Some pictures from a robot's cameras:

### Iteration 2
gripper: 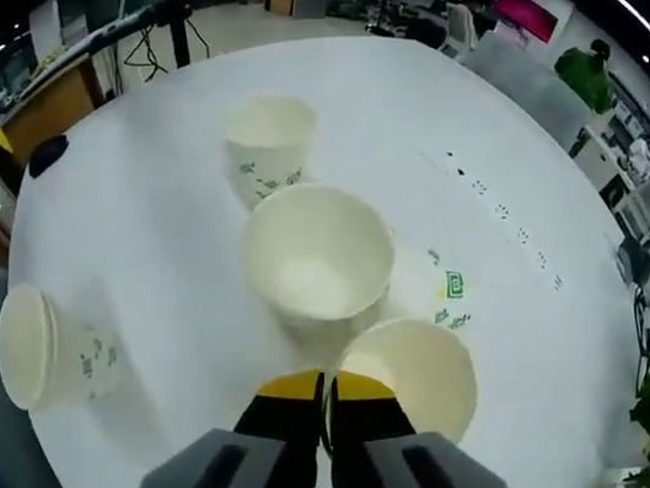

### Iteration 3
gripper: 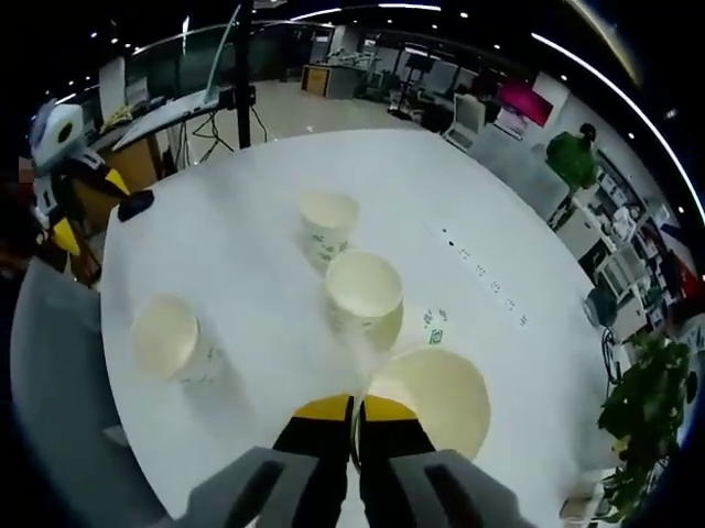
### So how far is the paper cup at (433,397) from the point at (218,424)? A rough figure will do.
Approx. 21 cm

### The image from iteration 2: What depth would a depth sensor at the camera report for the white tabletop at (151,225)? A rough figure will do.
Approx. 20 cm

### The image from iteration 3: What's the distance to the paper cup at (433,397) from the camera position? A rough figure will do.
Approx. 14 cm

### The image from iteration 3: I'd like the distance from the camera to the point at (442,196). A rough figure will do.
Approx. 50 cm

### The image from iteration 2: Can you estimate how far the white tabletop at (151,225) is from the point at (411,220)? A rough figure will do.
Approx. 25 cm

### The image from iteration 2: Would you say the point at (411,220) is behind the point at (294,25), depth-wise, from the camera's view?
No

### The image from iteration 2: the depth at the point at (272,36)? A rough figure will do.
Approx. 233 cm

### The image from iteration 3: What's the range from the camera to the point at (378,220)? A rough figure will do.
Approx. 39 cm

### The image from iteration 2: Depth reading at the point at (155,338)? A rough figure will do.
Approx. 16 cm

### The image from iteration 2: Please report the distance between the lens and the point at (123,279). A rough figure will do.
Approx. 17 cm

